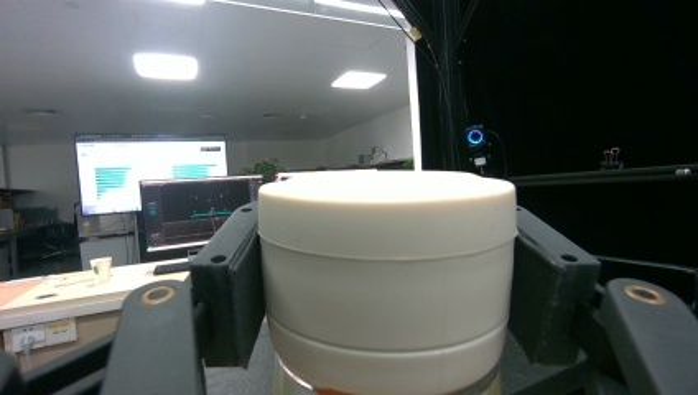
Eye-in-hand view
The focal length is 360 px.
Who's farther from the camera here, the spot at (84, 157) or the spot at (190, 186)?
the spot at (84, 157)

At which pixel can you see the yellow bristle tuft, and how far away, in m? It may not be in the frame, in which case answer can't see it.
can't see it

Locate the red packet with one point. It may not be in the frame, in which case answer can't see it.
can't see it

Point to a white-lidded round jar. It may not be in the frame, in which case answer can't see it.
(387, 272)

